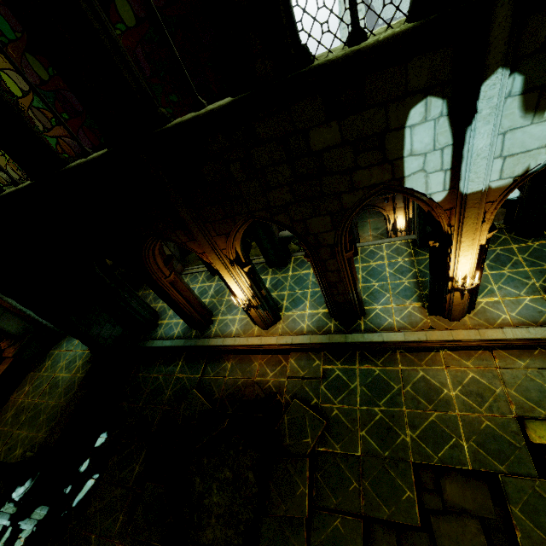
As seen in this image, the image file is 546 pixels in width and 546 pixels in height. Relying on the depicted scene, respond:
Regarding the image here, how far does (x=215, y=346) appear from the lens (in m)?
10.3

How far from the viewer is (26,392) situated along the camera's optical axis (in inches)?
461

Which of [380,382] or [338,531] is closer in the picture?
[338,531]

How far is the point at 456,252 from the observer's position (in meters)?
6.12

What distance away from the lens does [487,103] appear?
13.2 feet

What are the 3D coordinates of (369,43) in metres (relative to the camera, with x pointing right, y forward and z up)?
(1.36, 3.83, 3.23)

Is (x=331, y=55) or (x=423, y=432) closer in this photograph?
(x=331, y=55)

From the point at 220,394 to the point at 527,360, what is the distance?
8680mm

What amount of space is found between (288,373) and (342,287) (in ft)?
10.9

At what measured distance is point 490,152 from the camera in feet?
15.0

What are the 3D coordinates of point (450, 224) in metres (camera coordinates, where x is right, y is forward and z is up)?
(3.72, 5.73, 1.01)

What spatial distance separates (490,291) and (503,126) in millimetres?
5459

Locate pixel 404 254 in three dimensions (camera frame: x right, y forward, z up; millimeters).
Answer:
(4888, 10125, 680)

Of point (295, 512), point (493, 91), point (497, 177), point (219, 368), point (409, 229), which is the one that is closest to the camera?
point (493, 91)

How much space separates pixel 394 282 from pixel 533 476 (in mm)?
5545

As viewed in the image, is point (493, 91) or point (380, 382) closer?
point (493, 91)

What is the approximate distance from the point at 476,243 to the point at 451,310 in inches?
91.9

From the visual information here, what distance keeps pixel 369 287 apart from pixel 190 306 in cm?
663

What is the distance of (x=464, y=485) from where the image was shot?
5.78 metres

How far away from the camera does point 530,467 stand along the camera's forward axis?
558 centimetres

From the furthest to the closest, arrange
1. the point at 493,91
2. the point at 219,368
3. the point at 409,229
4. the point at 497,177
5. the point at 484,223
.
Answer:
the point at 409,229
the point at 219,368
the point at 484,223
the point at 497,177
the point at 493,91

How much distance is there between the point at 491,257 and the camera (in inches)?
346

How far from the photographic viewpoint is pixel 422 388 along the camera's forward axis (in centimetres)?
719
